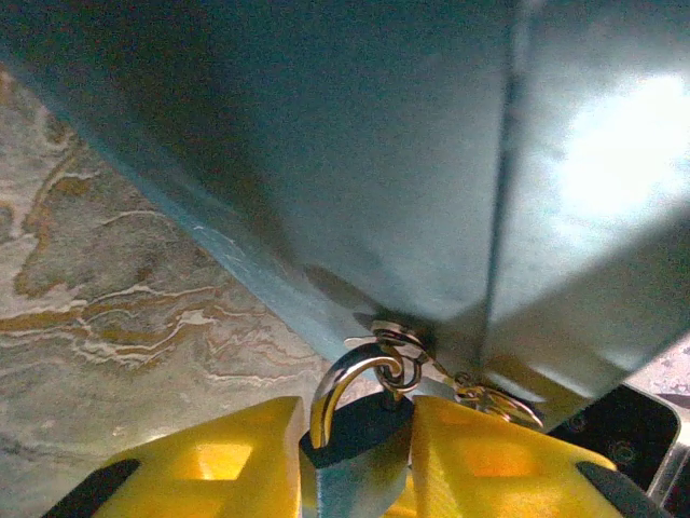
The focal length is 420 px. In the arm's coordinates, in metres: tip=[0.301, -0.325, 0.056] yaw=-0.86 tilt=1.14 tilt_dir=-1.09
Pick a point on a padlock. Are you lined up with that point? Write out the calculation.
Padlock: at (356, 445)
Going straight down, the gripper lands at: (215, 356)
Offset right in the picture: about -0.014 m, after correcting for the viewing angle (in raw pixels, the point is right of the landing spot)
Offset up in the picture: about 0.016 m, after correcting for the viewing angle (in raw pixels, the point is below the landing spot)
Picture right, in the arm's axes = (cos(yaw), sin(yaw)) = (cos(-0.86), sin(-0.86)) = (0.652, -0.758)
Picture up, in the arm's axes = (-sin(yaw), cos(yaw)) = (0.758, 0.652)
Move = offset right * picture right + offset up * picture up = -0.014 * (0.652, -0.758) + 0.016 * (0.758, 0.652) = (0.003, 0.021) m
Target = tip + move = (0.301, -0.325) + (0.003, 0.021) = (0.304, -0.304) m
Distance to move = sqrt(0.003^2 + 0.021^2) = 0.021 m
Lined up (within 0.02 m)? 0.021 >= 0.02, so no
